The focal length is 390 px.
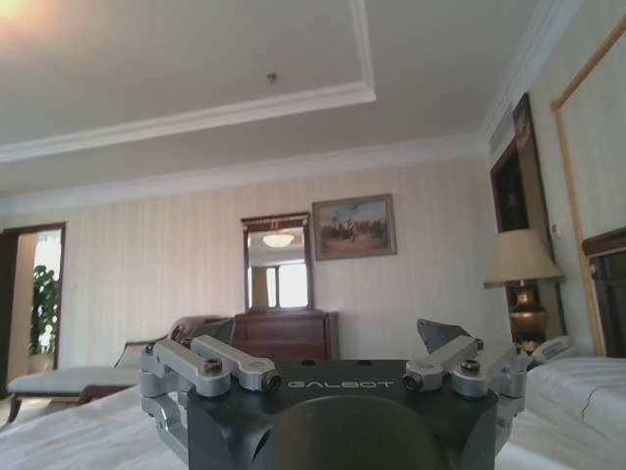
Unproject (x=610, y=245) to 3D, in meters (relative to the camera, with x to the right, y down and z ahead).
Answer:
(1.190, 0.041, 1.537)

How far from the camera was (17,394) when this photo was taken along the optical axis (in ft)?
10.907

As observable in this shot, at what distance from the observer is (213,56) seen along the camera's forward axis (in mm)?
2440

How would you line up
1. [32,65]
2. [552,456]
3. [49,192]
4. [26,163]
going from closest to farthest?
[552,456] < [32,65] < [26,163] < [49,192]

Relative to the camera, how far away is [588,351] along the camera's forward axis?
6.264 ft

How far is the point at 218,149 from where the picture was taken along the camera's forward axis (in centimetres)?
358.6

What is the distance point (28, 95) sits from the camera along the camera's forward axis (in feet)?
8.937

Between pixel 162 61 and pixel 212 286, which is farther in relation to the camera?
pixel 212 286

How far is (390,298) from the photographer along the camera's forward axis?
3523 millimetres

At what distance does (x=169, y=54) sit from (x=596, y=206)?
8.143 feet

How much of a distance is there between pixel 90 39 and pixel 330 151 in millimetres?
2180

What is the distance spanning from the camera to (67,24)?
2092 mm

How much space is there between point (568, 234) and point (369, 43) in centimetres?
153.5

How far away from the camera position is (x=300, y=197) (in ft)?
12.693

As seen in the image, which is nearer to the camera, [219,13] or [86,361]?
[219,13]

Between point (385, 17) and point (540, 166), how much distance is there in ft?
4.174

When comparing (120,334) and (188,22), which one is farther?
(120,334)

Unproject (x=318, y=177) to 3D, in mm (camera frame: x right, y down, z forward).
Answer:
(59, -573, 3856)

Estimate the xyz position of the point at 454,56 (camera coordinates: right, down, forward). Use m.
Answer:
(0.897, -1.132, 2.443)

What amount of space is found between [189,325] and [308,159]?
193.4 centimetres

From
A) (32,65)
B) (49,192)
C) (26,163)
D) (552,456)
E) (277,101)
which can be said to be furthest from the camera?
(49,192)

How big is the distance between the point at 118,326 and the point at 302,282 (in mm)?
2060

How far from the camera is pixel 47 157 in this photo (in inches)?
137.47
